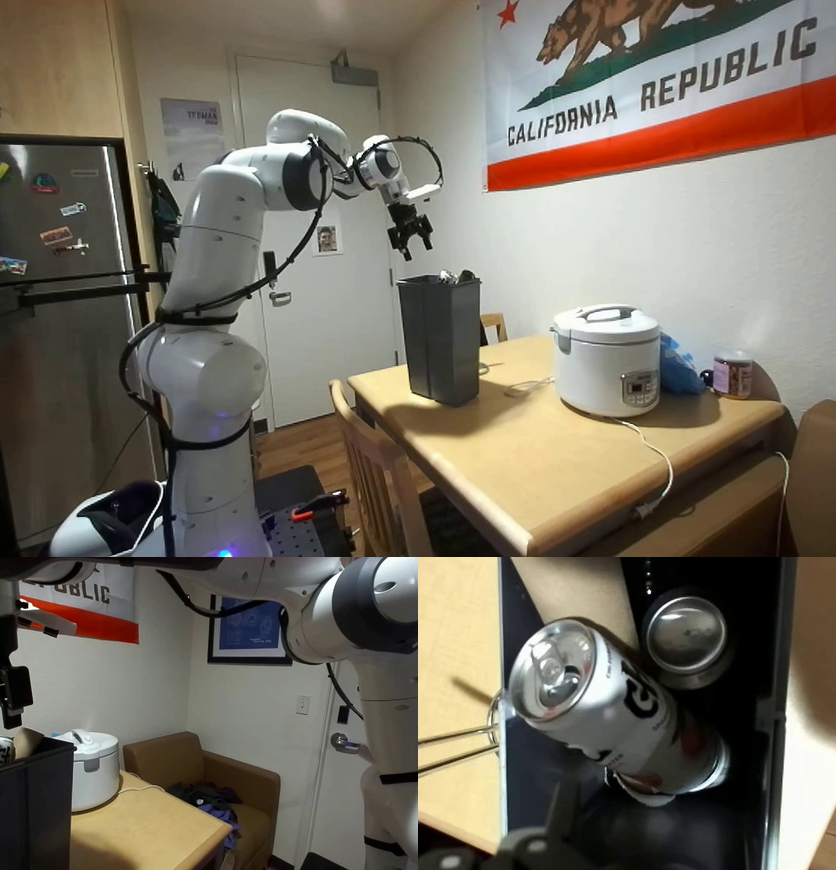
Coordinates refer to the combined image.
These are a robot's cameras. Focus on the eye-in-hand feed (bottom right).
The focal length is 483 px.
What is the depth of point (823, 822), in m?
0.571
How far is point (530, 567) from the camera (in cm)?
22.6
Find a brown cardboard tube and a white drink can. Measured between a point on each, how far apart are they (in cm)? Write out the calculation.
Brown cardboard tube: at (589, 579), depth ≈ 23.6 cm
White drink can: at (622, 710), depth ≈ 24.7 cm
Offset in the image plane ≈ 6.6 cm
Depth offset = 24.7 − 23.6 = 1.1 cm
Distance = √(offset in the image plane² + depth offset²) = √(6.6² + 1.1²) = 6.7 cm
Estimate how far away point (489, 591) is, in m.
0.631
